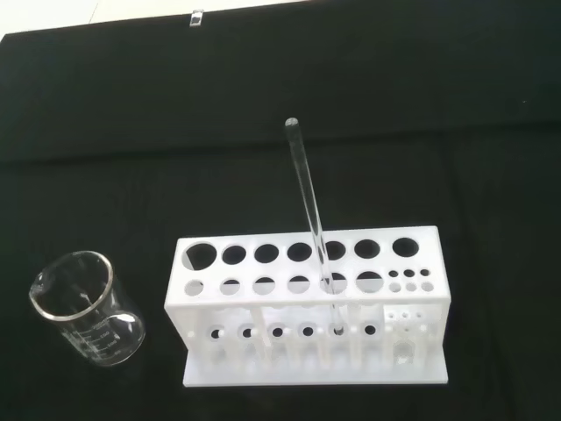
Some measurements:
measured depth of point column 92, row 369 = 506 mm
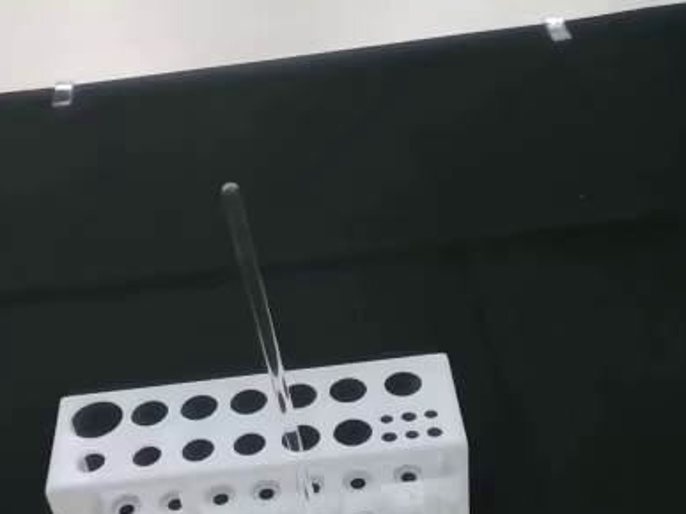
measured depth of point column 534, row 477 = 667 mm
